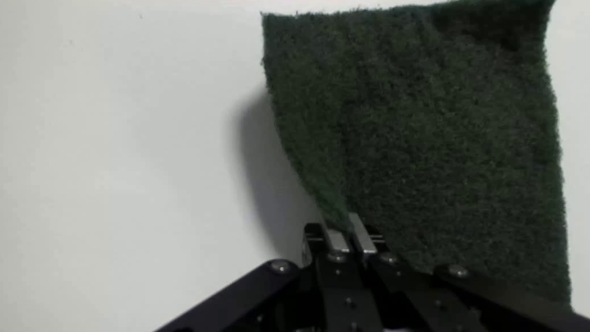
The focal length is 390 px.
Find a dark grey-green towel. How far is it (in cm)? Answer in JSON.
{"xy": [438, 122], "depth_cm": 16.2}
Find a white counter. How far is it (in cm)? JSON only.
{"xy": [60, 197], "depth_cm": 17.4}
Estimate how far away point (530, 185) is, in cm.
15.9
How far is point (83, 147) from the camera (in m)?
0.170
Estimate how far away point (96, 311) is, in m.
0.182
